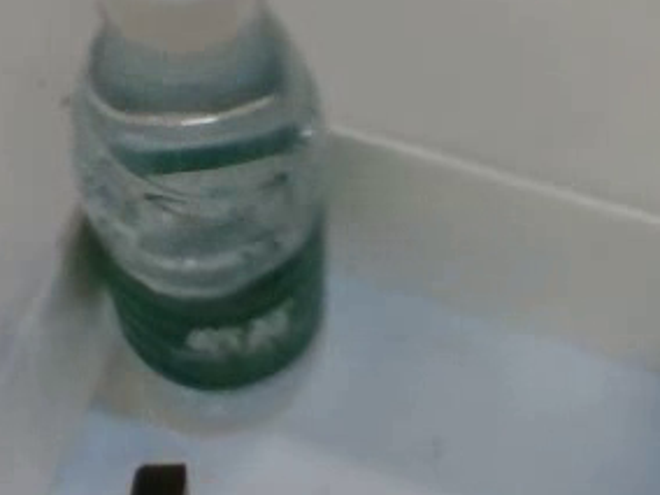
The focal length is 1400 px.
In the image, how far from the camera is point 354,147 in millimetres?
381

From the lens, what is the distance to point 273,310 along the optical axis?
0.351 m

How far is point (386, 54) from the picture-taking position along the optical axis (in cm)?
49.2

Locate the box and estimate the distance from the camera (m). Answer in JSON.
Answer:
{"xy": [586, 284], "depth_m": 0.397}

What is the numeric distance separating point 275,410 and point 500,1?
179 millimetres

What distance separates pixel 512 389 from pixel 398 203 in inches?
2.73

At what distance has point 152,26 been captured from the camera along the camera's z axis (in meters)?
0.272

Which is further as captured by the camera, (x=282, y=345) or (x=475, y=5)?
(x=475, y=5)

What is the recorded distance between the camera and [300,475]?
40.8 cm

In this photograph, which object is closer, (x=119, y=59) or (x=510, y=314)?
(x=119, y=59)

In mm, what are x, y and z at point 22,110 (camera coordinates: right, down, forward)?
(-107, -48, 482)

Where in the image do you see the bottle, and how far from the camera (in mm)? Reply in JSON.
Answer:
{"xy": [191, 168], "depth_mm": 302}

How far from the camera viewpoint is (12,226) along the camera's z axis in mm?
457

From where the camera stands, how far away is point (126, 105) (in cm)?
29.3

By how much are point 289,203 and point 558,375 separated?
13.5 centimetres

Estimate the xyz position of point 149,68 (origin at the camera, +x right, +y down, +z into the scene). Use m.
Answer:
(-0.036, -0.036, 0.283)

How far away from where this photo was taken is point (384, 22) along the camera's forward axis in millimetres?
501

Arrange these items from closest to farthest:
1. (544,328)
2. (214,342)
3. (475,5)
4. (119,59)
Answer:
(119,59) → (214,342) → (544,328) → (475,5)

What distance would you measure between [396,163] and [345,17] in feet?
0.447
